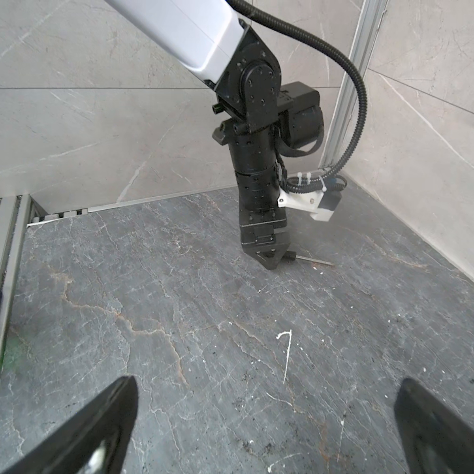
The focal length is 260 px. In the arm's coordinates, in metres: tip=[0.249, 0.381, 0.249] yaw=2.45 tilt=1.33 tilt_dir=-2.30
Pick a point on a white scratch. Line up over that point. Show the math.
White scratch: pixel (284, 331)
Going straight down, the gripper lands: below the image
Offset right in the image ≈ 0.062 m
Offset up in the image ≈ 0.159 m
Image right, in the arm's axes = (cos(yaw), sin(yaw)) = (cos(2.45), sin(2.45)) = (-0.770, 0.638)
Image up, in the arm's axes = (-sin(yaw), cos(yaw)) = (-0.638, -0.770)
Move = offset right × image right + offset up × image up = 0.062 × (-0.770, 0.638) + 0.159 × (-0.638, -0.770) = (-0.149, -0.083) m
Goal = tip + move = (0.249, 0.381) + (-0.149, -0.083) = (0.100, 0.298) m
Distance to move = √((-0.149)² + (-0.083)²) = 0.171 m
Lined up before moving (within 0.02 m)? 0.171 ≥ 0.02, so no
